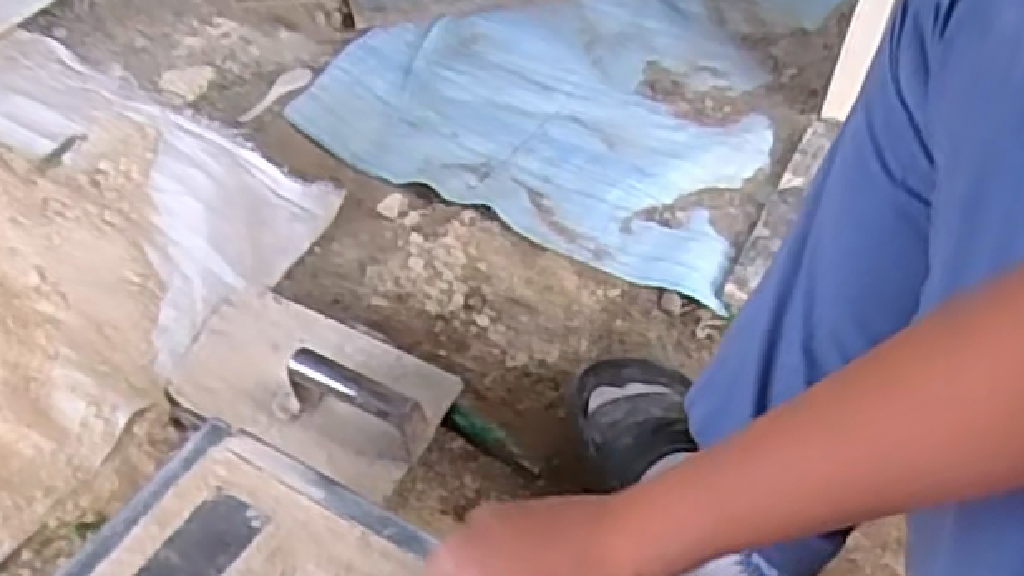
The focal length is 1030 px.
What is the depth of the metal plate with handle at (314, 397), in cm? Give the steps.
Endpoints: (199, 333), (429, 444)
Actual size ~ 20.7 cm
Size in pixels = sqrt((429 - 199)**2 + (444 - 333)**2) = 255 px
Depth = focal length * actual size / size in pixels = 1030 * 20.7 / 255 = 83.6 cm
